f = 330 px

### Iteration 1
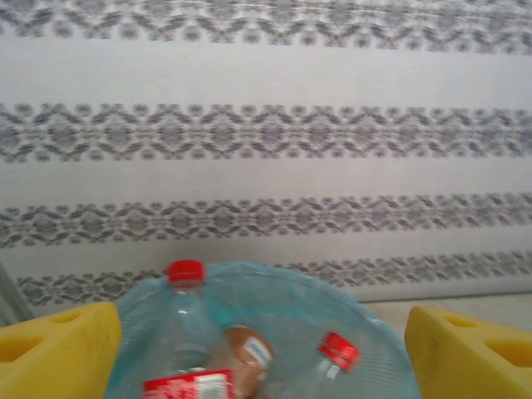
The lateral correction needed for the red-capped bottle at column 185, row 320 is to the left.

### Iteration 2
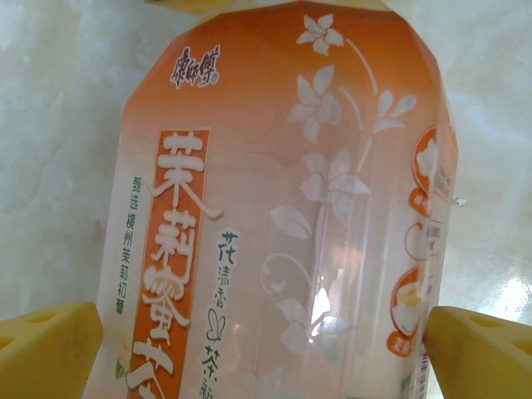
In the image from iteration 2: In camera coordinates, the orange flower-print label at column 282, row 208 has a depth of 74 mm.

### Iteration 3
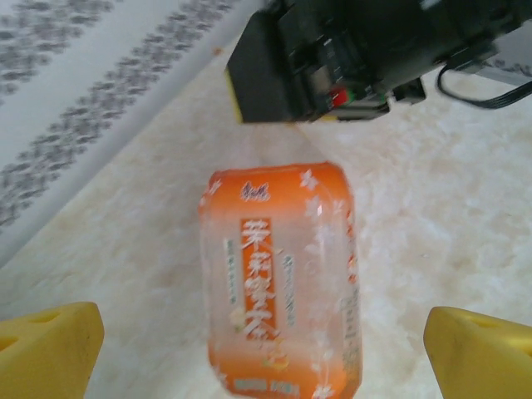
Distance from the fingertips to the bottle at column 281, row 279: 90 mm.

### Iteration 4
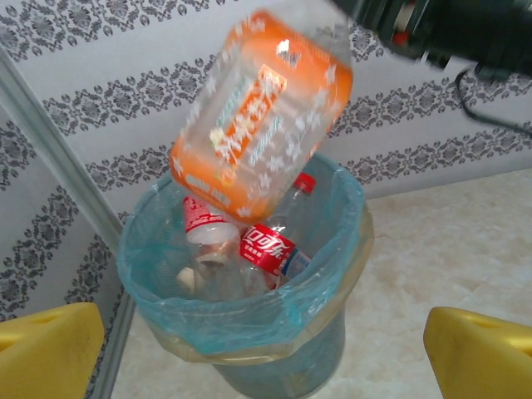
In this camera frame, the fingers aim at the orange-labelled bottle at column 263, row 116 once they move up.
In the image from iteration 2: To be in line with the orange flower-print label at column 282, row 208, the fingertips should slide 4 mm right.

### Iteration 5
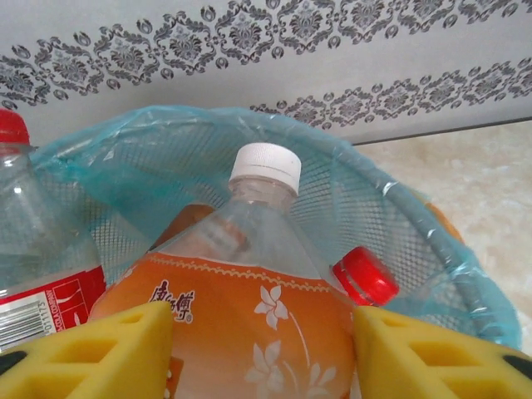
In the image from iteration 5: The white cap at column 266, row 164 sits 125 mm from the camera.
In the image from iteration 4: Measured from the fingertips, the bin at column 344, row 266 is 227 mm away.
